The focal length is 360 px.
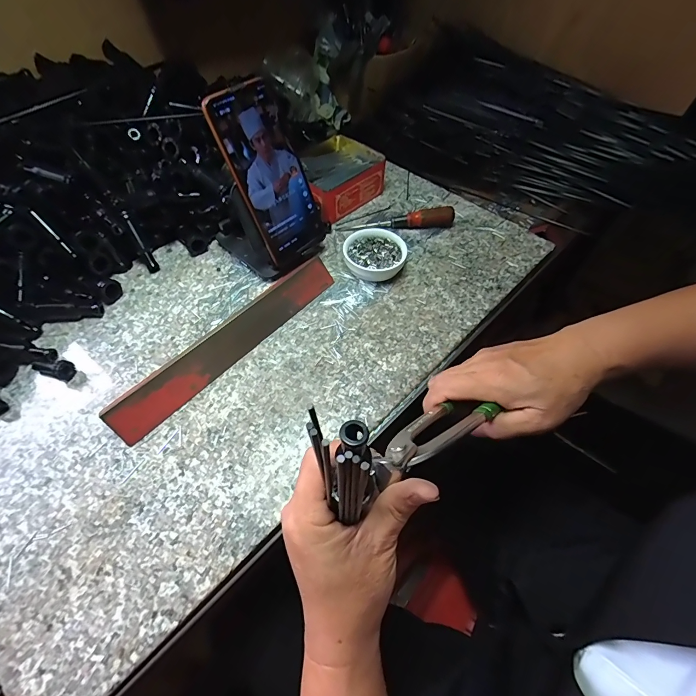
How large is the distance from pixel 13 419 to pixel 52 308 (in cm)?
11.6

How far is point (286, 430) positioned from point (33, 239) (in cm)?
33.4

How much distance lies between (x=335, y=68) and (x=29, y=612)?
2.670 feet

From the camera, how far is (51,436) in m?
0.315

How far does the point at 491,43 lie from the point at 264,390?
2.253 ft

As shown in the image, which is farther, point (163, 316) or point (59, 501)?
point (163, 316)

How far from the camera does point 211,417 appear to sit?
0.326 meters

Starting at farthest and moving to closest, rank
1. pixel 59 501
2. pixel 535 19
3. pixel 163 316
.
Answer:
pixel 535 19
pixel 163 316
pixel 59 501

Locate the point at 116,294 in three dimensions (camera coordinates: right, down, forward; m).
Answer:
(-0.258, -0.059, 0.404)

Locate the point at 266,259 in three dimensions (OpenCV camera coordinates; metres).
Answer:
(-0.094, -0.103, 0.422)

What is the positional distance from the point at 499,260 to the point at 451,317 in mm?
121

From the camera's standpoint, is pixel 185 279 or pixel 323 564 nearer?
pixel 323 564

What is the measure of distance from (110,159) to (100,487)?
38.4 centimetres

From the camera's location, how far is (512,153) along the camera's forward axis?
0.557 metres

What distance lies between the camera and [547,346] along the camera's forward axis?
11.39 inches

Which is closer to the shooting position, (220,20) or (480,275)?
(480,275)

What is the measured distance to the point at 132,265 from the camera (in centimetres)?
43.8

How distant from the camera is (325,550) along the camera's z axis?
0.199 metres

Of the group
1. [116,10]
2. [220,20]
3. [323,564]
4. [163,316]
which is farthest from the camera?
[220,20]

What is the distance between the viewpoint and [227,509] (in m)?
0.282

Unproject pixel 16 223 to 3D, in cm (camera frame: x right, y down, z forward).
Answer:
(-33.5, -12.6, 36.6)

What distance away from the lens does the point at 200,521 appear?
277 millimetres

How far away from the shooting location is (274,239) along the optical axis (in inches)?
15.68
